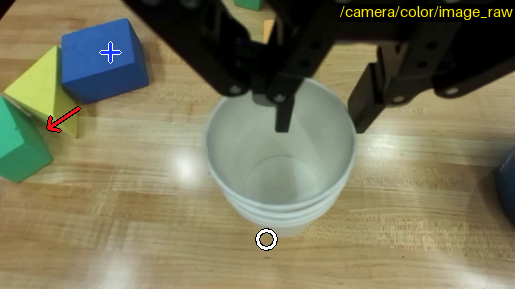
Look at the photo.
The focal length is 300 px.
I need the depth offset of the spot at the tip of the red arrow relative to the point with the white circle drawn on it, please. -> Depth difference is 2.3 inches.
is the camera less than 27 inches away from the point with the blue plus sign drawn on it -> yep
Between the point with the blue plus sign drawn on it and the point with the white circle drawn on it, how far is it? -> Best guess: 9.1 inches.
